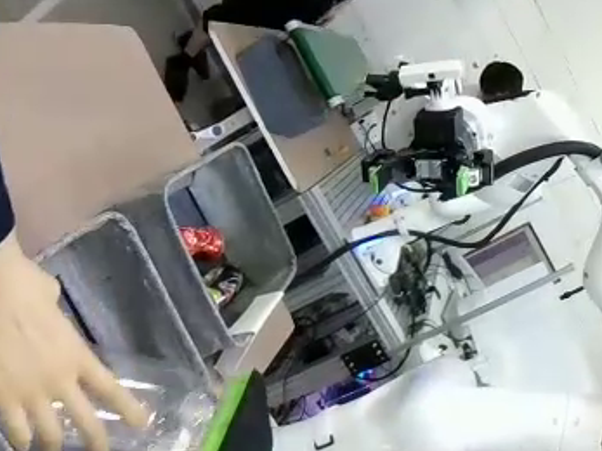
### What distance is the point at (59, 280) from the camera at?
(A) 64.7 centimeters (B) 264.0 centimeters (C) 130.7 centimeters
A

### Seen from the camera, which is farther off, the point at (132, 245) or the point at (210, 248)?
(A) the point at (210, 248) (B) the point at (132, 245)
A

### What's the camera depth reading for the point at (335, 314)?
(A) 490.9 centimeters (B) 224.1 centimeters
B

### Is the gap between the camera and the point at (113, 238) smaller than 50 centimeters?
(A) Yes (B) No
B

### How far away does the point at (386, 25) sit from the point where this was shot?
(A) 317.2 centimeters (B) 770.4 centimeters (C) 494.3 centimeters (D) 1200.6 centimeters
A

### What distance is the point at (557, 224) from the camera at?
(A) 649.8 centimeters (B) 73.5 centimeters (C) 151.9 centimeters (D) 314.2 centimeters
D

